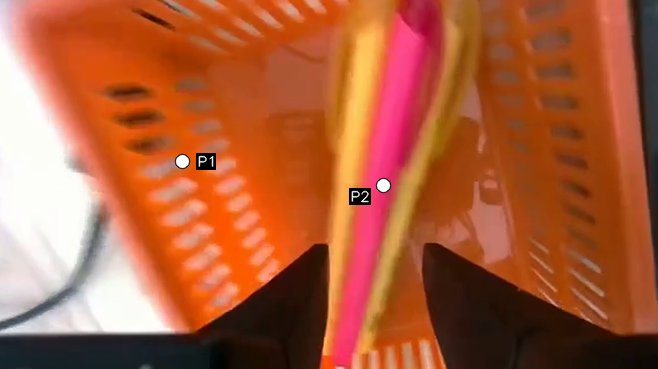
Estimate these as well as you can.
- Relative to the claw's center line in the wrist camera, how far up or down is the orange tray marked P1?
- 30 mm up
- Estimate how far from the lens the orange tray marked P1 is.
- approx. 104 mm
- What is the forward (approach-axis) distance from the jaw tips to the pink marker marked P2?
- approx. 12 mm
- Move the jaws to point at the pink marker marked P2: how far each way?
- 2 mm right, 20 mm up
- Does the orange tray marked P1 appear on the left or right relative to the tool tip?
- left
